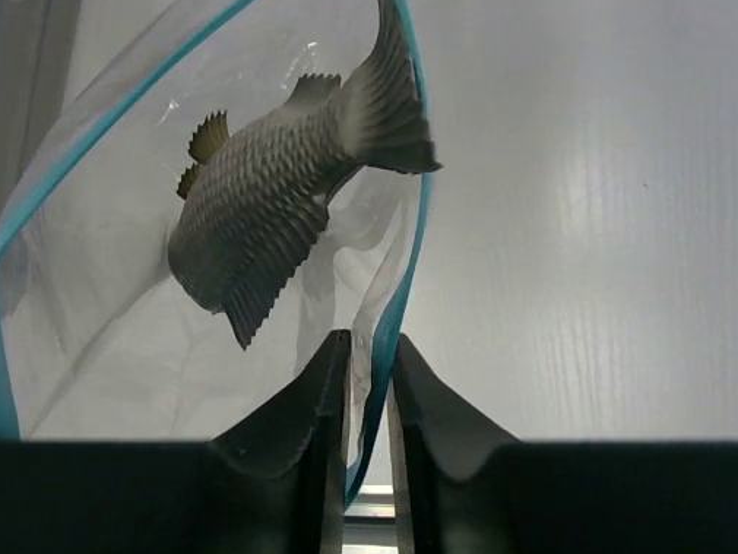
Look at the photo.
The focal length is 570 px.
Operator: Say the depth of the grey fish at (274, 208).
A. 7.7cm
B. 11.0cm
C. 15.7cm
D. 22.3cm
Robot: C. 15.7cm
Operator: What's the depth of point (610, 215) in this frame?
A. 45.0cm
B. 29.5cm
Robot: B. 29.5cm
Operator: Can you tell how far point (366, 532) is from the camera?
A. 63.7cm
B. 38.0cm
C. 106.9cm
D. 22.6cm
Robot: B. 38.0cm
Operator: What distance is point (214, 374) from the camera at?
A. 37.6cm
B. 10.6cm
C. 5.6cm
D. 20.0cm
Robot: A. 37.6cm
